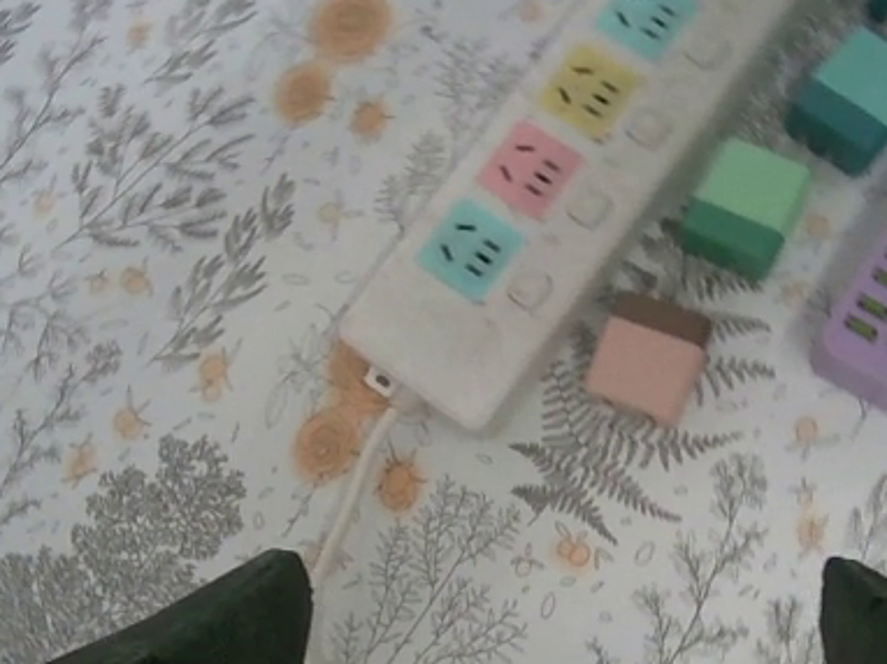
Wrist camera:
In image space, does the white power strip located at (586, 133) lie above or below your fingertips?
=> above
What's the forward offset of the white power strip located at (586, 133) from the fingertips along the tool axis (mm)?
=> 265
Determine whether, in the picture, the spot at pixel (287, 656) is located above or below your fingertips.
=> below
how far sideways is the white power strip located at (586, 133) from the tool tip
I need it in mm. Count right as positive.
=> 9
